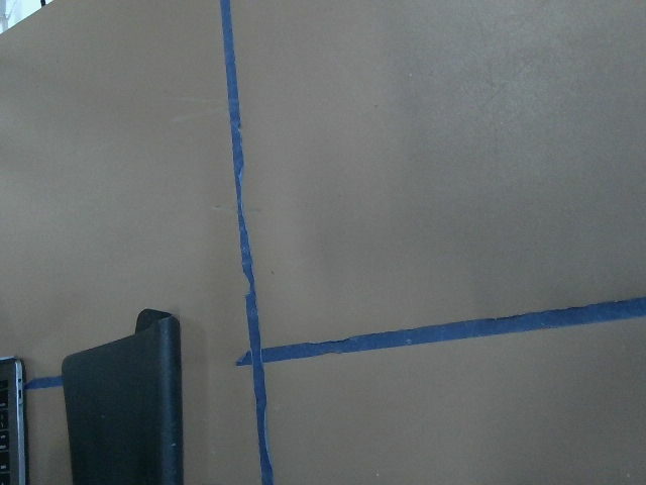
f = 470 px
Query: How do the spot at pixel column 379, row 406 and the spot at pixel column 216, row 382 compare, which is closer to the camera?
Result: the spot at pixel column 379, row 406
Query: How do the spot at pixel column 254, row 136 and the spot at pixel column 342, row 362 compare, which is closer to the camera?
Result: the spot at pixel column 342, row 362
Query: How do the spot at pixel column 418, row 204 and the spot at pixel column 225, row 96 compare, which is closer to the camera?
Result: the spot at pixel column 418, row 204
Query: In this picture, how far from the camera is the spot at pixel column 386, row 135?
Result: 31.7 centimetres
Query: The spot at pixel column 386, row 135 is how far from the spot at pixel column 379, row 406?
Result: 17.7 centimetres
Query: How much distance lies between the spot at pixel column 342, row 362 and the spot at pixel column 254, row 136, point to point?
Result: 18.3 centimetres
